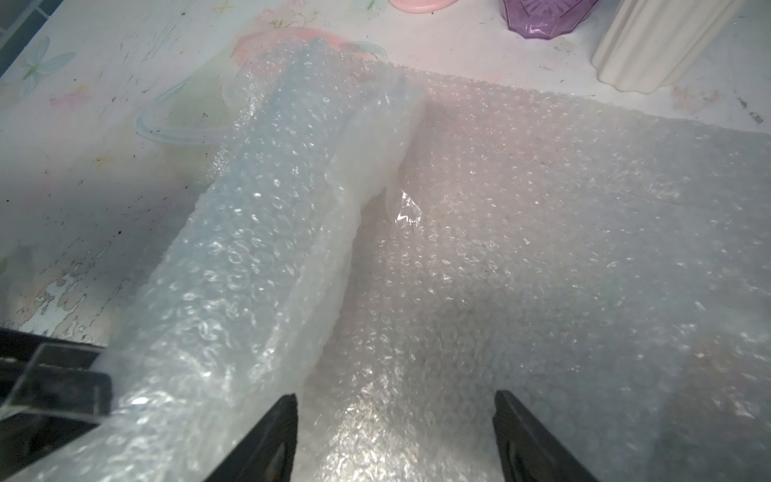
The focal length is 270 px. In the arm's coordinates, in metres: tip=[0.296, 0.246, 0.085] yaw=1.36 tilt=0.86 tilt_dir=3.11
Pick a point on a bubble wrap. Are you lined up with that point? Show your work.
Bubble wrap: pixel (218, 345)
Spot straight below the gripper: (413, 389)
Offset right in the picture ≈ -0.070 m
Offset up in the picture ≈ 0.018 m
Picture right, in the arm's axes = (cos(yaw), sin(yaw)) = (cos(1.36), sin(1.36)) = (0.209, 0.978)
Picture up, in the arm's axes = (-sin(yaw), cos(yaw)) = (-0.978, 0.209)
Move = offset right · picture right + offset up · picture up = -0.070 · (0.209, 0.978) + 0.018 · (-0.978, 0.209) = (-0.032, -0.065) m
New position = tip + move = (0.296, 0.246) + (-0.032, -0.065) = (0.264, 0.181) m
Distance to move = √((-0.032)² + (-0.065)²) = 0.072 m
Lined up (within 0.02 m)? 0.072 ≥ 0.02, so no
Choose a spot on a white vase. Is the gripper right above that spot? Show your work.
White vase: pixel (659, 34)
Spot straight below the gripper: (413, 389)
Offset right in the picture ≈ 0.161 m
Offset up in the picture ≈ 0.190 m
Picture right, in the arm's axes = (cos(yaw), sin(yaw)) = (cos(1.36), sin(1.36)) = (0.209, 0.978)
Picture up, in the arm's axes = (-sin(yaw), cos(yaw)) = (-0.978, 0.209)
Move = offset right · picture right + offset up · picture up = 0.161 · (0.209, 0.978) + 0.190 · (-0.978, 0.209) = (-0.152, 0.197) m
New position = tip + move = (0.296, 0.246) + (-0.152, 0.197) = (0.144, 0.443) m
Distance to move = √((-0.152)² + 0.197²) = 0.249 m
Lined up (within 0.02 m)? 0.249 ≥ 0.02, so no
